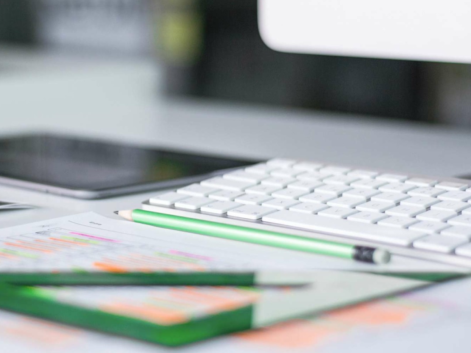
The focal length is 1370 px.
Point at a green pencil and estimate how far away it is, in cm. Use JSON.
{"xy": [258, 237], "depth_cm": 73.8}
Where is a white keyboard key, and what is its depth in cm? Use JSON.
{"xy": [344, 228], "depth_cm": 73.3}
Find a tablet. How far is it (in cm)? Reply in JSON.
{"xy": [60, 165], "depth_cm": 96.2}
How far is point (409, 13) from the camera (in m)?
0.912
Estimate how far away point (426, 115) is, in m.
1.238
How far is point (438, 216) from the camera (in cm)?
74.2
